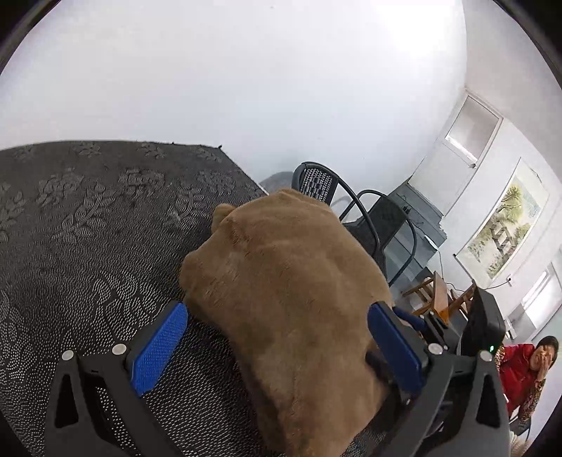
If you measured straight from the surface at column 435, row 235 to the surface at column 258, row 361 with a ruler, what would you get? Use m. -> 3.10 metres.
Looking at this photo, what's the depth of the surface at column 383, row 228? Use m. -> 1.54 metres.
How far from the camera would you say the surface at column 181, row 70 is? Use m. -> 0.37 metres.
The surface at column 435, row 235 — depth? Use m. -> 2.37 metres.
Is the surface at column 416, row 212 more in the foreground than the surface at column 187, row 371? Answer yes or no. -> No.
What's the camera depth reading for the surface at column 258, row 361? Use m. -> 0.15 metres.
